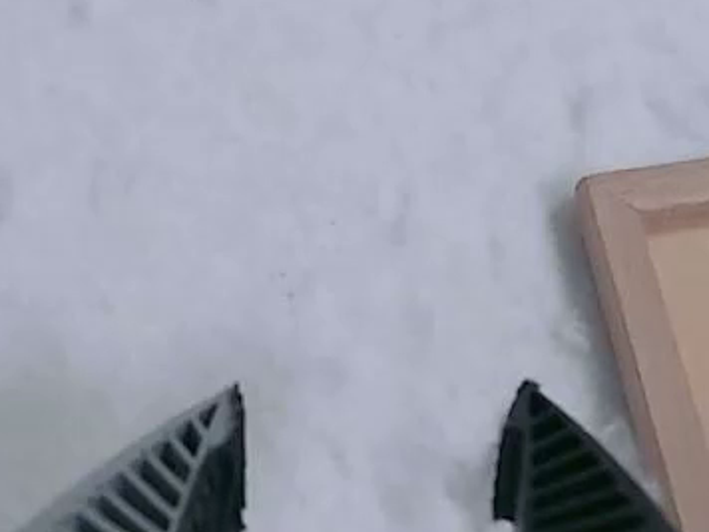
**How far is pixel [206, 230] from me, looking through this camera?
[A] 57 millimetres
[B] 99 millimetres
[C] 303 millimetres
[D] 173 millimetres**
D

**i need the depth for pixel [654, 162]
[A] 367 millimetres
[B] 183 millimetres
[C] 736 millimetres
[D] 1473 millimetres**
B

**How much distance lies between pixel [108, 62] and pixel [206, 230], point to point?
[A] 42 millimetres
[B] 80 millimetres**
A

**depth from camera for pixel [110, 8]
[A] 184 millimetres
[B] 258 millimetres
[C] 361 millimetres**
A

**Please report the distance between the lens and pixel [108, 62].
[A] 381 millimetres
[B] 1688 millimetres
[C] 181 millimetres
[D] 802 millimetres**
C

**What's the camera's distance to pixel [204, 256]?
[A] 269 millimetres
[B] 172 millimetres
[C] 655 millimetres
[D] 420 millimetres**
B

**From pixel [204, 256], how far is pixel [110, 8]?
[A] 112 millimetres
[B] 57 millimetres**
B

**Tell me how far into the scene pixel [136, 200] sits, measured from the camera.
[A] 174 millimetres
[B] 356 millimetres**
A

